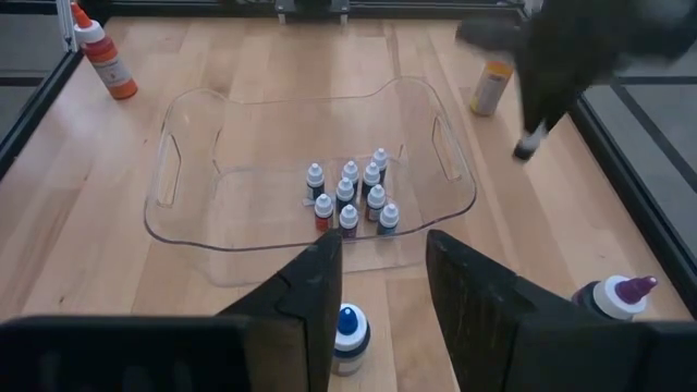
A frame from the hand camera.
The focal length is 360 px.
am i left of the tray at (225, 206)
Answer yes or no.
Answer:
no
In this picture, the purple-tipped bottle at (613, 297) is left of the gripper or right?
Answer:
Easy: right.
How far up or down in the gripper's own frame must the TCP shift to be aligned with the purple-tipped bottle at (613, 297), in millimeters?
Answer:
Move 101 millimeters down.
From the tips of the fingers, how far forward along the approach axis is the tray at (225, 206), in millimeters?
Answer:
Around 264 millimeters to go.
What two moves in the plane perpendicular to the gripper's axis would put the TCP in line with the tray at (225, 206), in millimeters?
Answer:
It's 146 millimeters left and 90 millimeters down.
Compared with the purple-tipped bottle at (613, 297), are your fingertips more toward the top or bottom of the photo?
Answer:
The fingertips are closer to the top edge than the purple-tipped bottle at (613, 297).
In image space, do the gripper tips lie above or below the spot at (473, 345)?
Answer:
The gripper tips appear above the spot at (473, 345) in the photo.
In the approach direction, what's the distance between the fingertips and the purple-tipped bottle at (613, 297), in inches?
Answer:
4.6 inches or so.
